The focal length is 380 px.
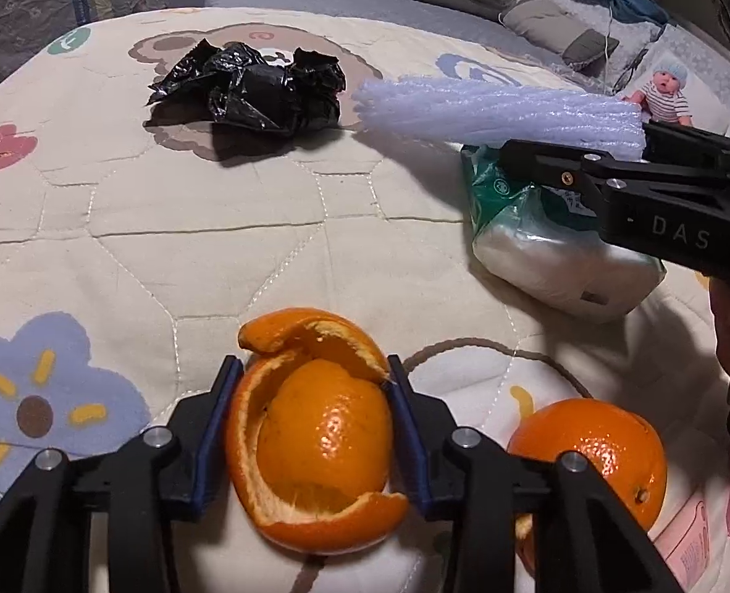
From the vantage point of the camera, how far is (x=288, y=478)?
83mm

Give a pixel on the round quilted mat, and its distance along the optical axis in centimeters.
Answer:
(129,250), 12.6 centimeters

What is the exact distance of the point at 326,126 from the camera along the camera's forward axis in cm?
19.4

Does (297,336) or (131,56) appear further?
(131,56)

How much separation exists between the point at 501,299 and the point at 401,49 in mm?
287

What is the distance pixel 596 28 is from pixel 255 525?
1.887 m

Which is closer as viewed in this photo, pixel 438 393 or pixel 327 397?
pixel 327 397

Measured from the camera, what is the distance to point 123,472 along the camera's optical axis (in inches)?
2.33

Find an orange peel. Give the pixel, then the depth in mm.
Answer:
(314, 435), 87 mm

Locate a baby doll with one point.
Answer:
[669, 92]

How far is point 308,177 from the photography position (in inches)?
6.76

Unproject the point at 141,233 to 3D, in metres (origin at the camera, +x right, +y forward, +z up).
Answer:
(-0.089, 0.131, 0.025)

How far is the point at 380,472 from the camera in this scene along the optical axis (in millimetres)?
89

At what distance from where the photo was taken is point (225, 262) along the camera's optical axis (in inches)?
5.28

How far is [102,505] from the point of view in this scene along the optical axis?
5.7 centimetres

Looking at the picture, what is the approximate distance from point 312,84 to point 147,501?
18.3 cm

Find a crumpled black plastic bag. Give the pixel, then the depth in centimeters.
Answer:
[252,96], 15.9 centimeters

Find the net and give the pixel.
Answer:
[493, 114]

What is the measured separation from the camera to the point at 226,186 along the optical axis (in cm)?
15.6

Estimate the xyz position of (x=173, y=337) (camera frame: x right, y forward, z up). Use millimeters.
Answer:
(-62, 113, -14)

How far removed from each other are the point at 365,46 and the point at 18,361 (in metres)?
0.358

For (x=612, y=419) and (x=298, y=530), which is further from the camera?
(x=612, y=419)
